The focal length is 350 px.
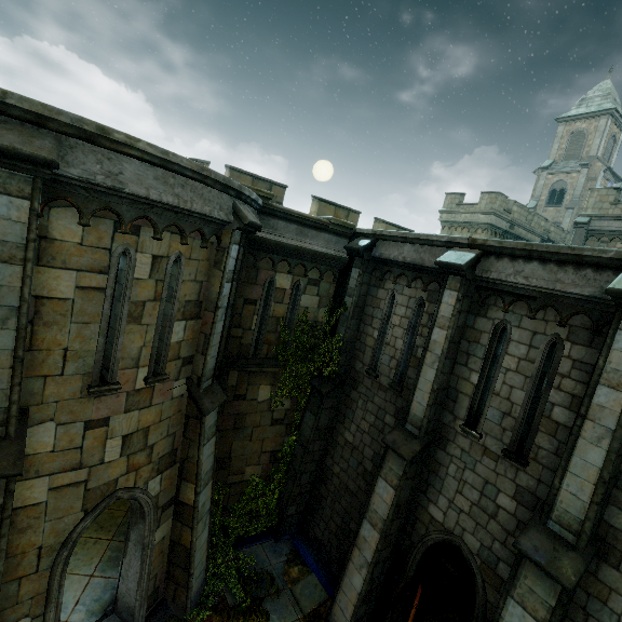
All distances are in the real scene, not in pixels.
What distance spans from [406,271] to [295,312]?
11.7 ft

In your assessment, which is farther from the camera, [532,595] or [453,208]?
[453,208]

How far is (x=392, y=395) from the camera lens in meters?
9.72

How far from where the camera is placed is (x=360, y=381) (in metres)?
10.8

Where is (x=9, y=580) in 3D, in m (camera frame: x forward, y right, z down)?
(5.75, -4.97, 4.42)

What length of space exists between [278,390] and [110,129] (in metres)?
8.21

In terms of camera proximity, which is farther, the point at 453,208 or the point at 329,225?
the point at 453,208

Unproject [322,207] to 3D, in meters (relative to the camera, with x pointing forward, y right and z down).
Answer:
(14.48, 0.47, -4.38)

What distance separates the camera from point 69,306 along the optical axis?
541 centimetres

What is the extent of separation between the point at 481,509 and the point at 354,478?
3.74m

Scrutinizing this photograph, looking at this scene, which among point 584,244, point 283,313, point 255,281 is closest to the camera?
point 255,281

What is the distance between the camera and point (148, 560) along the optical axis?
25.7 feet

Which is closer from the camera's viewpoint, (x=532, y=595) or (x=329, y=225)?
(x=532, y=595)

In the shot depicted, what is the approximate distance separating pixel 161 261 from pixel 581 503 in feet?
26.9

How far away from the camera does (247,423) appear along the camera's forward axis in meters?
10.7

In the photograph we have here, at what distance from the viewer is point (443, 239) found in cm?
843

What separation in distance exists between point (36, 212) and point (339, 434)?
9.57 meters

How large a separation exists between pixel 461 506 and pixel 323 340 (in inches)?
239

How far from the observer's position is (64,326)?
544 cm

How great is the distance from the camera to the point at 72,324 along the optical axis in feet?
18.1

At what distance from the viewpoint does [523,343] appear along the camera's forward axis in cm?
713

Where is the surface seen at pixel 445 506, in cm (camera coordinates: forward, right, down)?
(805, 304, 442)

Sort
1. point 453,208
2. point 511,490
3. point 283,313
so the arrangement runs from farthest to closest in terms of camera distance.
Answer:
point 453,208 → point 283,313 → point 511,490
